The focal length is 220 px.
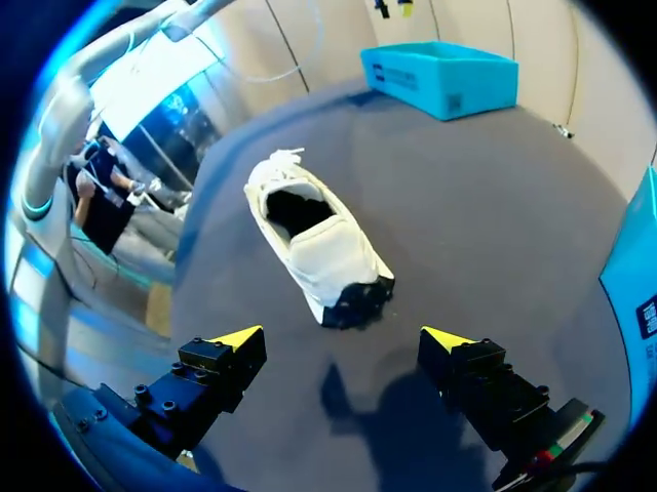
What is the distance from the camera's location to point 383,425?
0.153 metres

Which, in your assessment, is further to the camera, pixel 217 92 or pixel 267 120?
pixel 217 92

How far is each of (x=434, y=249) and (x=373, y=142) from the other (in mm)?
248

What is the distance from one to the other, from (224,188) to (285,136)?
8.02 inches

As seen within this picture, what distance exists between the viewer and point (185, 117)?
1296mm

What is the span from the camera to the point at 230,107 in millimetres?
1391

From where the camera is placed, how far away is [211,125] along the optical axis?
1488mm

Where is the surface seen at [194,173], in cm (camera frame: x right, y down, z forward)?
(-145.4, -77.3, 165.3)

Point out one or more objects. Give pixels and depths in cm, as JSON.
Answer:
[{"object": "sneaker", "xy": [319, 241], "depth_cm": 13.2}]

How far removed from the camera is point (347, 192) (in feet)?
1.033

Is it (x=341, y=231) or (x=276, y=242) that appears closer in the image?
(x=341, y=231)

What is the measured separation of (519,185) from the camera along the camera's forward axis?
0.235m

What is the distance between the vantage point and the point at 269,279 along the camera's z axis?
0.274 meters

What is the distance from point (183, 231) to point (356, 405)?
1.690 feet

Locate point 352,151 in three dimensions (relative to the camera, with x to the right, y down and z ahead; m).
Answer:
(0.018, -0.187, 0.369)

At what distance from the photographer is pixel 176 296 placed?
31.6 centimetres

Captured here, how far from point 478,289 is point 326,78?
1900 mm

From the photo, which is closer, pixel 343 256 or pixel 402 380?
pixel 343 256
